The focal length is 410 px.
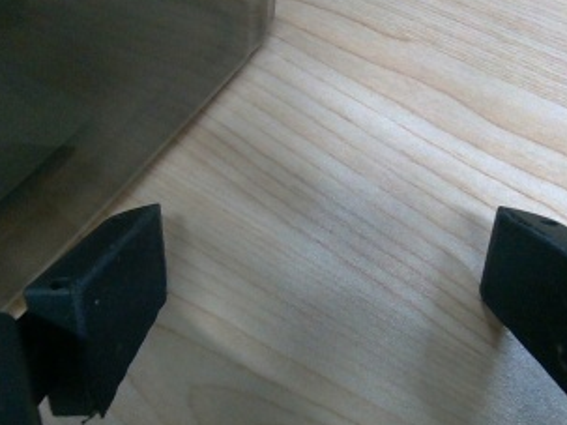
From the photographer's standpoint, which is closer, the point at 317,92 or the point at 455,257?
the point at 455,257

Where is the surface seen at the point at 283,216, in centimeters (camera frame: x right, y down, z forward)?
(0.0, 0.1, 11.1)

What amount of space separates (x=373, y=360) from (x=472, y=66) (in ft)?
0.341

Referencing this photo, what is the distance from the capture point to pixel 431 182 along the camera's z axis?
0.116 metres

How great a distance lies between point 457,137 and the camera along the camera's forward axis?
0.123 m

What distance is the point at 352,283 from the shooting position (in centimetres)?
10.2

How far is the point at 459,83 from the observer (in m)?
0.134

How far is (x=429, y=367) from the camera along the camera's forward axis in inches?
3.66

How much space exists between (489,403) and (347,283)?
4.0 centimetres

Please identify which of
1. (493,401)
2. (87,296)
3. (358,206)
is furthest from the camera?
(358,206)

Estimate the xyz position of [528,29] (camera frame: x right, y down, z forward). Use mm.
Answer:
(89, -66, 146)

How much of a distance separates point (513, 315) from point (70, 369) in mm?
80

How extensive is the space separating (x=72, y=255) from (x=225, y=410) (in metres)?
0.048

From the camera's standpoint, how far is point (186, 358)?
9.4cm

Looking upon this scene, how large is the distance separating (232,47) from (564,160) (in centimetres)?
10.6

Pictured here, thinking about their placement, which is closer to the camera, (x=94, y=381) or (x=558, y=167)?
(x=94, y=381)

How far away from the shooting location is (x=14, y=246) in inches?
3.92

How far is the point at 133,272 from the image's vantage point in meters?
0.076

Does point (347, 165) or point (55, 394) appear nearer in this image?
point (55, 394)

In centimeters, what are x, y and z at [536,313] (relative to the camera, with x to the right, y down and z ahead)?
(4.6, 1.9, 7.4)

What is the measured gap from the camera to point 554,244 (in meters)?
0.071

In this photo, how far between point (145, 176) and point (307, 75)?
2.46 inches

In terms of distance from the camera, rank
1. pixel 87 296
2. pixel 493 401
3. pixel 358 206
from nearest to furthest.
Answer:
1. pixel 87 296
2. pixel 493 401
3. pixel 358 206
